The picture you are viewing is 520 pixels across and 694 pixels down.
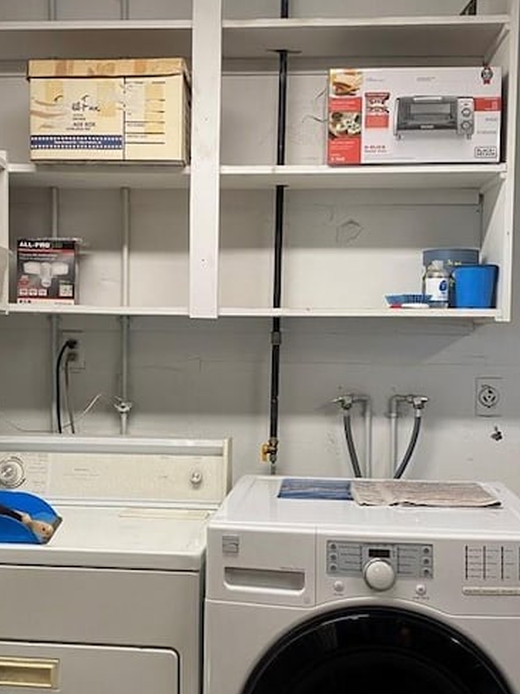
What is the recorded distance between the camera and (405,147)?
7.40 ft

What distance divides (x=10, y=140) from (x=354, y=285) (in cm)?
115

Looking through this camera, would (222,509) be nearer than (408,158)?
Yes

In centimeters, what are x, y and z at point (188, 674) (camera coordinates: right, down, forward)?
(-15, 69, 170)

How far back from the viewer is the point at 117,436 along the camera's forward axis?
2.37 metres

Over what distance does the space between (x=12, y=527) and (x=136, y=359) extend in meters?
0.90

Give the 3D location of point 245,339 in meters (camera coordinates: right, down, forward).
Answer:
(-0.05, -0.02, 2.59)

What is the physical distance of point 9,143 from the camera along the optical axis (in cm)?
257

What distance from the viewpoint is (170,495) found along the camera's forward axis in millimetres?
2239

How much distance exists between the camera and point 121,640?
170 cm

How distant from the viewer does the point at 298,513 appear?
5.92 ft

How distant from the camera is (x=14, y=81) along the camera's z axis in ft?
8.47

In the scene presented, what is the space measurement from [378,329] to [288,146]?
24.5 inches

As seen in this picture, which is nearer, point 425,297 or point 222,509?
point 222,509

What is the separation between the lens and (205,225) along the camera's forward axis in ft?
7.49

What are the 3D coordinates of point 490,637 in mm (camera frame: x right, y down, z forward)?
(449, 568, 1615)

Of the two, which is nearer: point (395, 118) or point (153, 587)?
point (153, 587)

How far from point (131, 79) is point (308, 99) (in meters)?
0.62

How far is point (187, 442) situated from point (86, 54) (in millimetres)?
1196

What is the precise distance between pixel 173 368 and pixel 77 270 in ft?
1.38

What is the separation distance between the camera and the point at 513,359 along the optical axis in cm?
258
